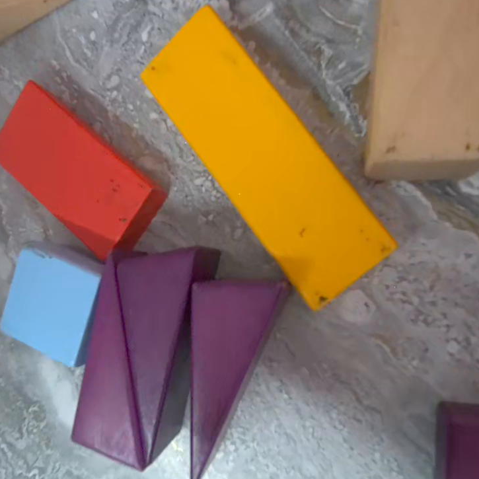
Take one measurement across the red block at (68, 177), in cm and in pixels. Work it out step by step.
True size ≈ 3.0 cm
Edge pixels: (44, 206), (101, 139)
Size in the image = sqrt((101 - 44)^2 + (206 - 139)^2) = 88 px
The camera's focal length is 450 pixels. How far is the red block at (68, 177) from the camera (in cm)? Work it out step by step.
Depth = focal length * true size / size in the image = 450 * 3.0 / 88 = 15.3 cm
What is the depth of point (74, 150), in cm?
15.2
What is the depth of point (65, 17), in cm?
16.7
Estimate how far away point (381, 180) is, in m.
0.14
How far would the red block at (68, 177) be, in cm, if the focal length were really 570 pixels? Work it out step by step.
Depth = focal length * true size / size in the image = 570 * 3.0 / 88 = 19.4 cm
